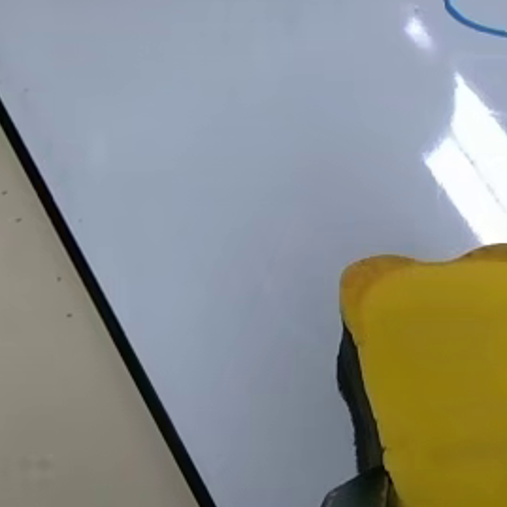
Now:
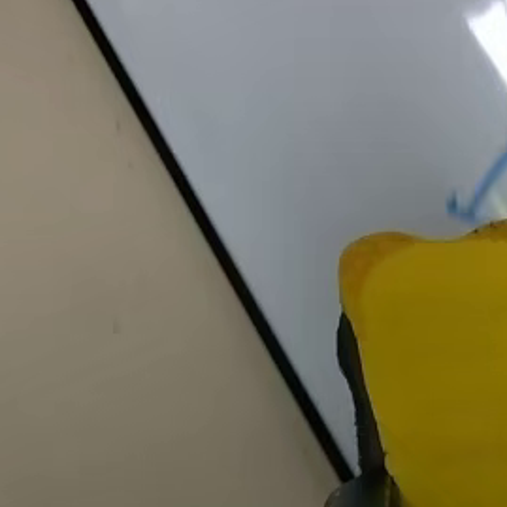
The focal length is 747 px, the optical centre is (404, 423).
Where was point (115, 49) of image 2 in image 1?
[60, 208]
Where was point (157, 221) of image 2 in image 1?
[92, 359]
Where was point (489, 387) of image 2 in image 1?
moved
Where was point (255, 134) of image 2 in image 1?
[183, 283]
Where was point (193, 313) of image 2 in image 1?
[122, 444]
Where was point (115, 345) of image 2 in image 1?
[46, 475]
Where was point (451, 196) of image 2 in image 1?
hidden
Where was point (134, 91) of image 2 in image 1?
[76, 244]
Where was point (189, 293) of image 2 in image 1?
[119, 425]
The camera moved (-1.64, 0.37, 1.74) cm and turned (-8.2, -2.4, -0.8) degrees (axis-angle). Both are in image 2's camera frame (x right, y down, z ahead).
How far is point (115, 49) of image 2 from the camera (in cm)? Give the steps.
In image 1: (60, 208)
Lens distortion: small
With the camera's turn undone = (60, 208) rotated by (8.2, 2.4, 0.8) degrees = (84, 87)
Parallax in y = 87 - 49 = 38 px
Pixels from centre = 87 - 423 = -336 px
Depth = (focal length × move down - pixels from centre × move ahead) / parallax = (747 × 0.37 - (-336) × 1.74) / 38 = (276.39 - (-584.64)) / 38 = 861.03 / 38 = 22.7 cm
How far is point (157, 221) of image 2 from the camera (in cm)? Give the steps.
In image 1: (92, 359)
Lens distortion: small
With the camera's turn undone = (92, 359) rotated by (8.2, 2.4, 0.8) degrees = (123, 247)
Parallax in x = 123 - 157 = -34 px
Pixels from centre = 123 - 404 = -281 px
Depth = (focal length × move right - pixels from centre × move ahead) / parallax = (747 × (-1.64) - (-281) × 1.74) / (-34) = (-1225.08 - (-488.94)) / (-34) = -736.14 / (-34) = 21.7 cm
